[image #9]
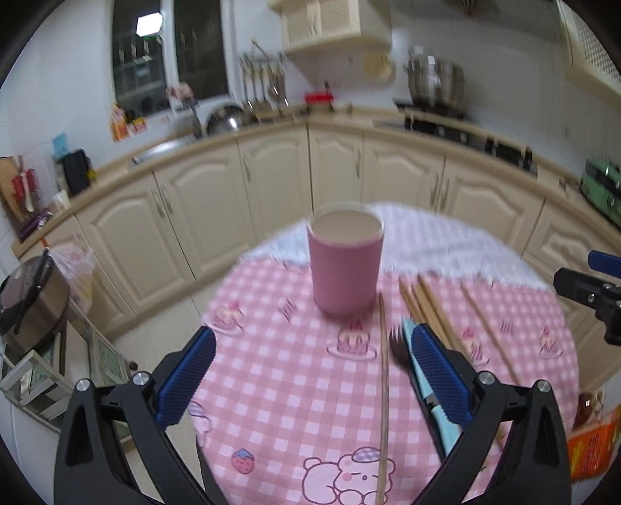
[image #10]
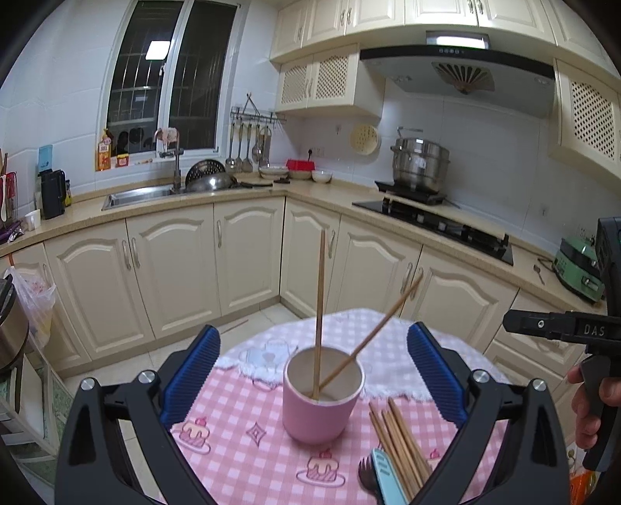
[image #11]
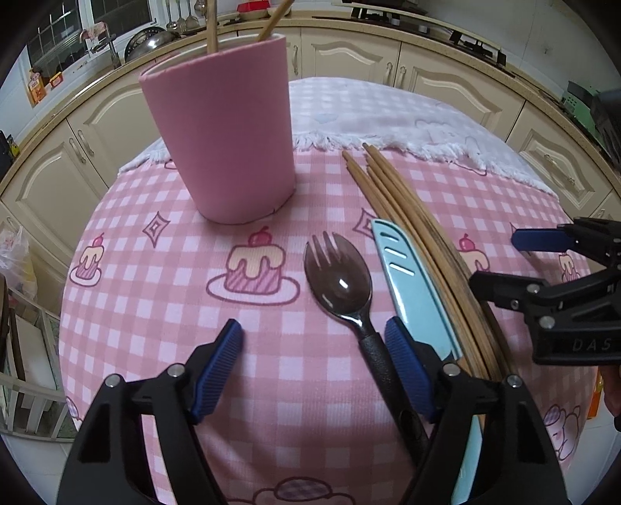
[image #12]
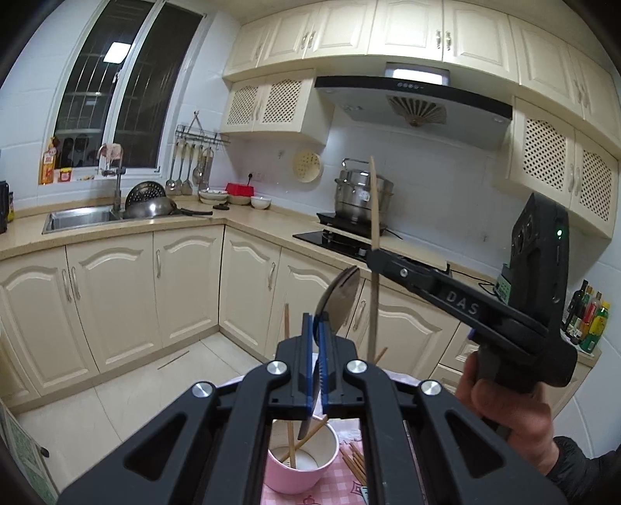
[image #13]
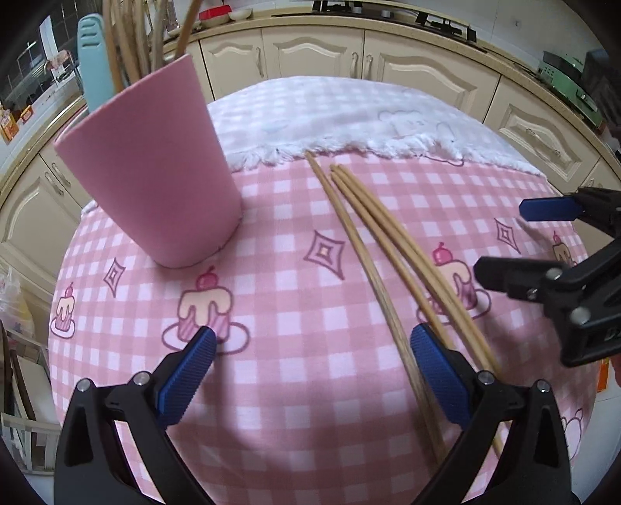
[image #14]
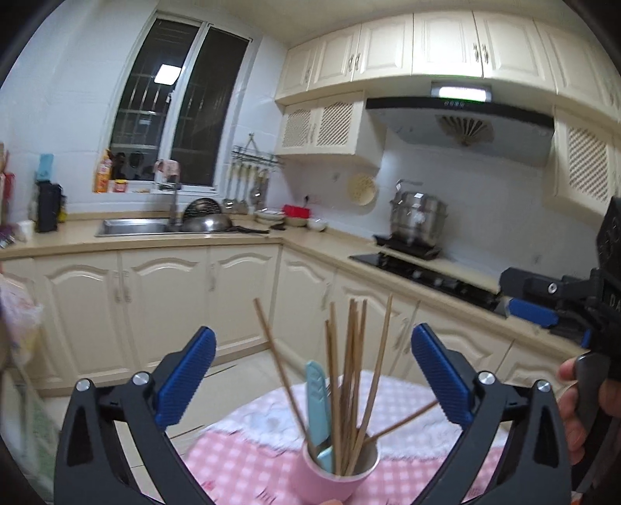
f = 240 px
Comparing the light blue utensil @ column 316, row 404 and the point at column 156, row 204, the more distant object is the point at column 156, row 204.
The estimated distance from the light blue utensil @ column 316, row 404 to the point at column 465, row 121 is 1.214 m.
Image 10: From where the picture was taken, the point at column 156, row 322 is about 1.017 m away.
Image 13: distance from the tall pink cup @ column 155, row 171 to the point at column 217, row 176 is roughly 0.041 m
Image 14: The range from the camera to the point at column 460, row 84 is 0.733 m.
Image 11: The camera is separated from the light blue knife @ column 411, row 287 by 0.126 m.
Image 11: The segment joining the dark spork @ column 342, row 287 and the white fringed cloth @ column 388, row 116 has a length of 0.218 m.
